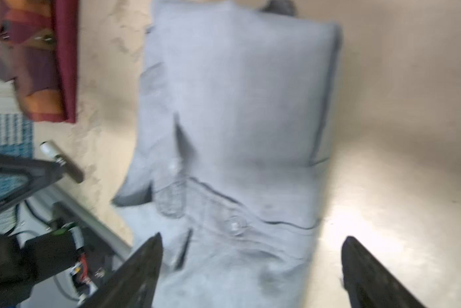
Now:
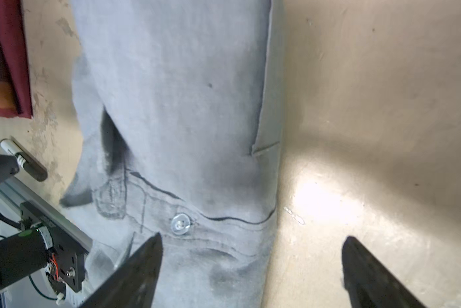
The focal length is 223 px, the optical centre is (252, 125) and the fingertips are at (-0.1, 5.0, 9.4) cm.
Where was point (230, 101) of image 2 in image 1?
[298, 120]
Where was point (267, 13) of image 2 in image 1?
[335, 52]
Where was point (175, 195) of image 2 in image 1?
[234, 200]
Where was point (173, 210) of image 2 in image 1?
[229, 212]
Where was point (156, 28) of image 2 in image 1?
[248, 61]
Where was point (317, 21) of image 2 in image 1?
[365, 55]
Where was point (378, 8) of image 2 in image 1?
[419, 48]
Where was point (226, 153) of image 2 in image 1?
[288, 164]
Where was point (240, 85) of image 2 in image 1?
[309, 107]
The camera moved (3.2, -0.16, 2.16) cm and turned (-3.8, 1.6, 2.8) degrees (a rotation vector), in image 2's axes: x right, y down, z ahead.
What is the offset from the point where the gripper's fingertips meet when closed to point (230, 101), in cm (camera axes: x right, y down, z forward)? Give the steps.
Same point in image 1: (298, 120)
Lens distortion: small
With the camera's turn undone = (298, 120) rotated by (3.8, -1.6, -2.8) degrees = (291, 103)
Shift in x = 291 − 230 = 61 px
Pixels from centre = 291 − 252 = 39 px
Depth = (focal length × move right − pixels from centre × move ahead) ÷ shift = (223 × 3.2 − 39 × 2.16) ÷ 61 = (713.6 − 84.24) ÷ 61 = 629.36 ÷ 61 = 10.3 cm
Right of the camera = (x − centre x) × depth ÷ focal length = (230 − 252) × 10.3 ÷ 223 = -1.0 cm
Down from the camera = (y − centre y) × depth ÷ focal length = (101 − 125) × 10.3 ÷ 223 = -1.1 cm
From the fingertips = (right, down, depth) − fingertips = (-1.0, -1.1, 10.3) − (-0.1, 5.0, 9.4) = (-0.9, -6.1, 0.9) cm
Between the fingers? no
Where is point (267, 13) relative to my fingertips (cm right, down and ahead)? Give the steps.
Same point in image 1: (335, 52)
Lens distortion: small
With the camera's turn undone = (335, 52) rotated by (3.8, -1.6, -2.8) degrees = (326, 32)
Shift in x = 326 − 267 = 59 px
Pixels from centre = 326 − 252 = 74 px
Depth = (focal length × move right − pixels from centre × move ahead) ÷ shift = (223 × 3.2 − 74 × 2.16) ÷ 59 = (713.6 − 159.84) ÷ 59 = 553.76 ÷ 59 = 9.4 cm
Right of the camera ≈ 0.7 cm
Down from the camera ≈ -4.4 cm
From the fingertips = (right, down, depth) − fingertips = (0.7, -4.4, 9.4) − (-0.1, 5.0, 9.4) = (0.8, -9.4, 0.0) cm
Between the fingers? no
